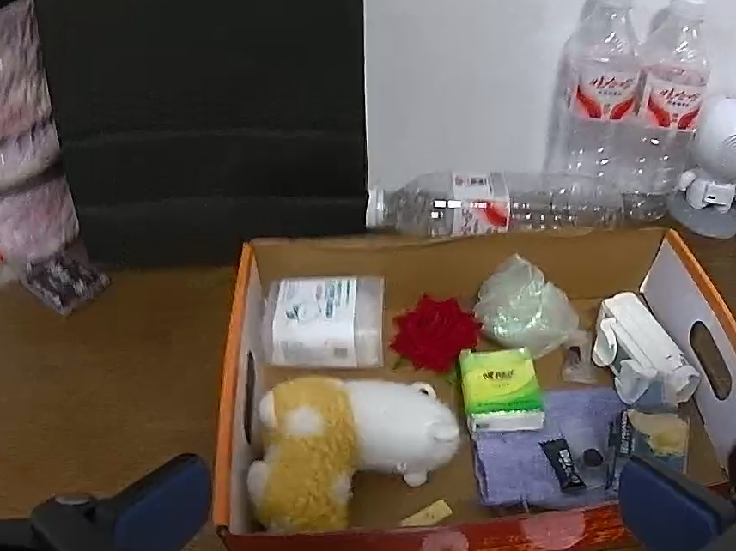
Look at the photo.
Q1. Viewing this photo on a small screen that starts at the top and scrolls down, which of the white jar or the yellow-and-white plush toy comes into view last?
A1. the yellow-and-white plush toy

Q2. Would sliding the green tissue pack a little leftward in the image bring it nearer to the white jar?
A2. yes

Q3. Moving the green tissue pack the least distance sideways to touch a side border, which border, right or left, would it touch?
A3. right

